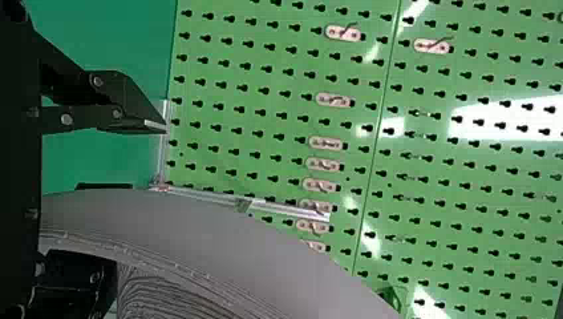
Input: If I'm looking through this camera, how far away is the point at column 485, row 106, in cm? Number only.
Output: 65.2
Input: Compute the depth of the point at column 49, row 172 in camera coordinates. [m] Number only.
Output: 0.371
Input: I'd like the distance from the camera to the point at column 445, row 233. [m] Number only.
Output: 0.677
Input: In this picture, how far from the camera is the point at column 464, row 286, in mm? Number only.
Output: 688
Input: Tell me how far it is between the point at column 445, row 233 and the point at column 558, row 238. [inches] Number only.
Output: 10.3
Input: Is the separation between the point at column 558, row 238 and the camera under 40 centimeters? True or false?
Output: False.
